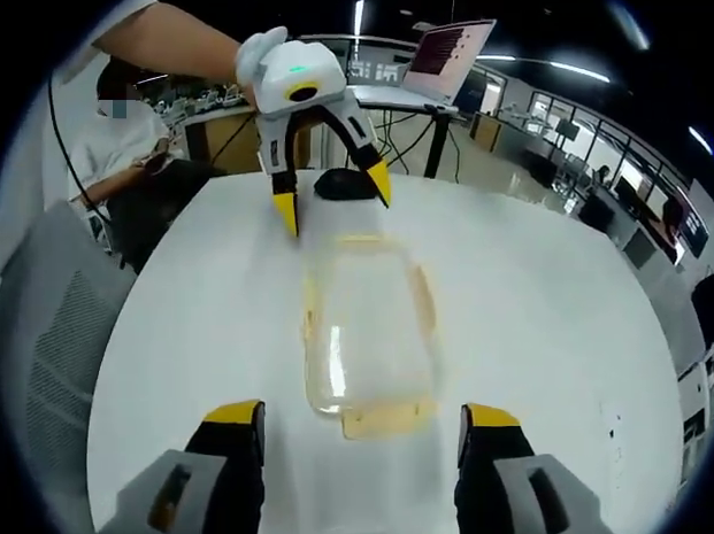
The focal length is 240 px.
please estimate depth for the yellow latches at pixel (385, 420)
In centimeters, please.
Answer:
14.2 cm
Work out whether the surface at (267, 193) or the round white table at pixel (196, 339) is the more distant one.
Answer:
the surface at (267, 193)
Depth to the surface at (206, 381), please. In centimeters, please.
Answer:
15.1 cm
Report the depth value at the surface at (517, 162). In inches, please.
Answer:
144.5 in
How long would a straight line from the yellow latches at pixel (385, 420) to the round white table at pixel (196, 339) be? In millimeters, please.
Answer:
174 mm
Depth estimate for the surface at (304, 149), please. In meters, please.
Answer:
1.736 m
